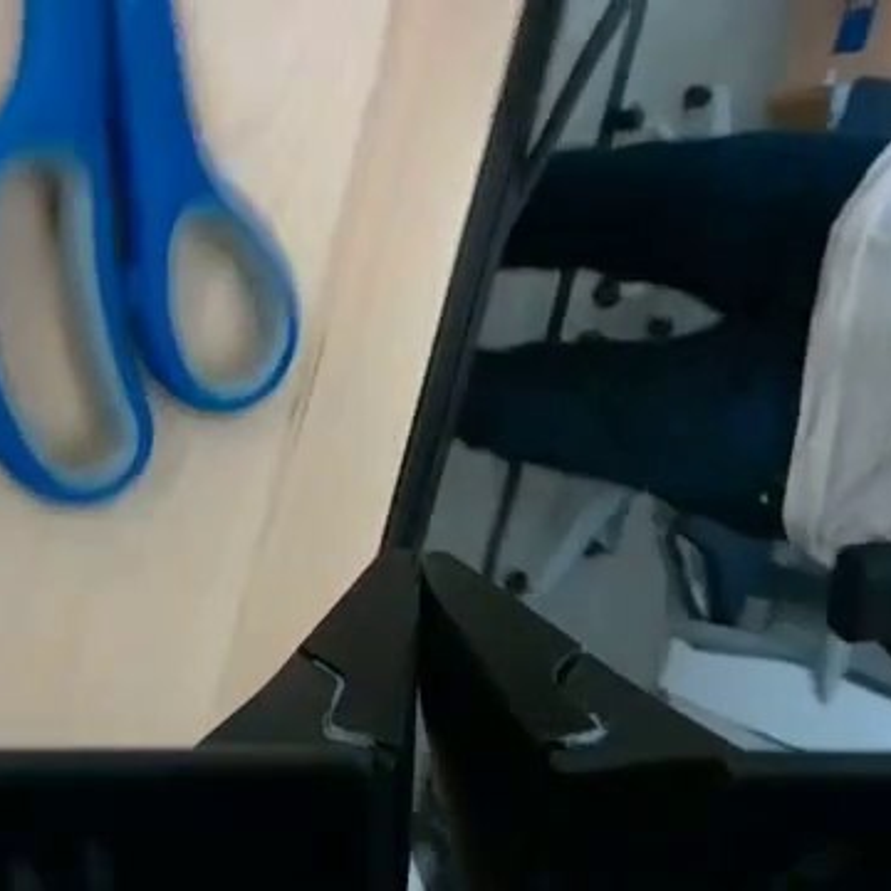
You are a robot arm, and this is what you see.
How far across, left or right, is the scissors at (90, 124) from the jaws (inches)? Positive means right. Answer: -2.3
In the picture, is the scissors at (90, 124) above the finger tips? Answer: yes
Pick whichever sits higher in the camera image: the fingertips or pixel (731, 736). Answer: the fingertips
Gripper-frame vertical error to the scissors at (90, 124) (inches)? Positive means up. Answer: +2.4
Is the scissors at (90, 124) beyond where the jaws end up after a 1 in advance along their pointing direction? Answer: yes
